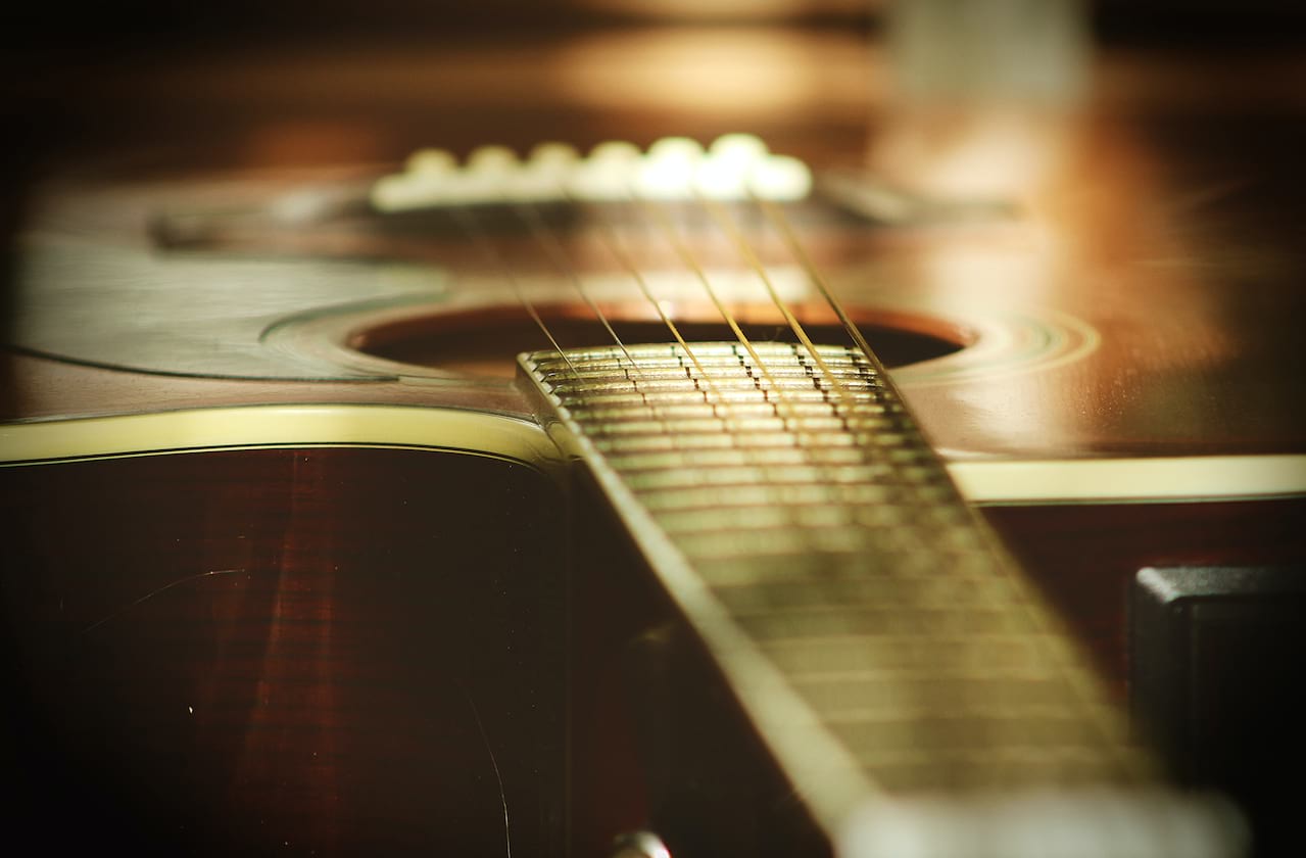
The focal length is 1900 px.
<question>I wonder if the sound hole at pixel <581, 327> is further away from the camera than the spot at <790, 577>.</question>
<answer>Yes.</answer>
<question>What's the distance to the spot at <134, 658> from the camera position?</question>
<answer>25.1 centimetres.</answer>
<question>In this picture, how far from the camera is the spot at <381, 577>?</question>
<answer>Depth: 24.8 centimetres.</answer>
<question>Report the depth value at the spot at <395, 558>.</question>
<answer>That's 24.8 centimetres.</answer>
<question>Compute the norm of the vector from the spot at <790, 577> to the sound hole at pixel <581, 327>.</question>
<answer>Looks like 11.4 centimetres.</answer>
